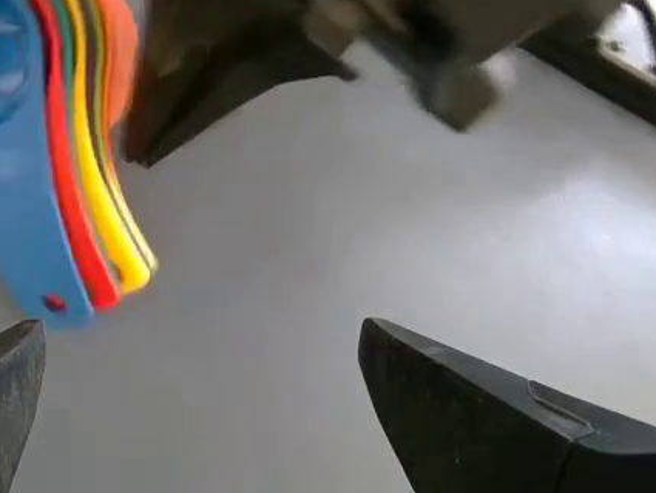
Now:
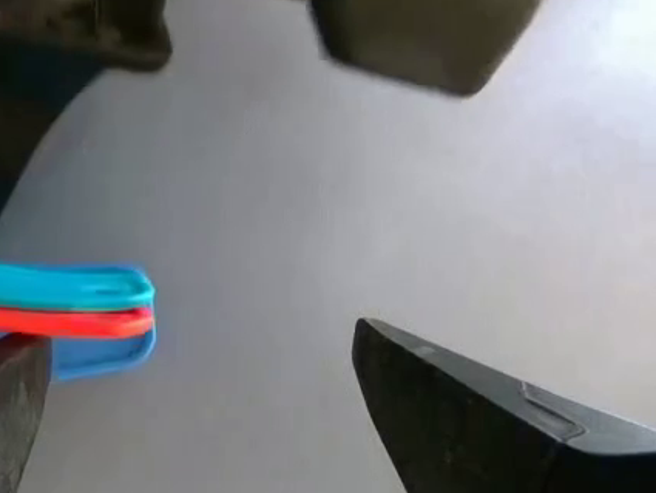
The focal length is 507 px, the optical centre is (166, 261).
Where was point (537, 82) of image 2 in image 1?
[370, 276]
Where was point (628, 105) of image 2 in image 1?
[434, 308]
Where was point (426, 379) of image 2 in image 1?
on the gripper
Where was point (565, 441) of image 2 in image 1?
on the gripper
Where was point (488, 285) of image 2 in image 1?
[294, 415]
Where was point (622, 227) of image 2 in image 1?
hidden
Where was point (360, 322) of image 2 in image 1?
on the gripper
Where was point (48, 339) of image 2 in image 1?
on the gripper
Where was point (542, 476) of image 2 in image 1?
on the gripper
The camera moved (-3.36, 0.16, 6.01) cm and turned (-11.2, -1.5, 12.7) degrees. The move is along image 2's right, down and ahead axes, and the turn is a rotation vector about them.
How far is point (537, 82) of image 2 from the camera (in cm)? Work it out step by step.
In image 1: (370, 276)
Lens distortion: small
Corrected for the turn = (370, 276) rotated by (11.2, 1.5, -12.7) degrees = (377, 128)
Parallax in x = 377 - 537 = -160 px
Pixels from centre = 377 - 166 = 211 px
Depth = (focal length · move right - pixels from centre · move ahead) / parallax = (507 · (-3.36) - 211 · 6.01) / (-160) = (-1703.52 - 1268.11) / (-160) = -2971.63 / (-160) = 18.6 cm
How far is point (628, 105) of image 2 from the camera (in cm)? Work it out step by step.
In image 1: (434, 308)
Lens distortion: too large to triangulate
Depth by eye ≈ 18.3 cm
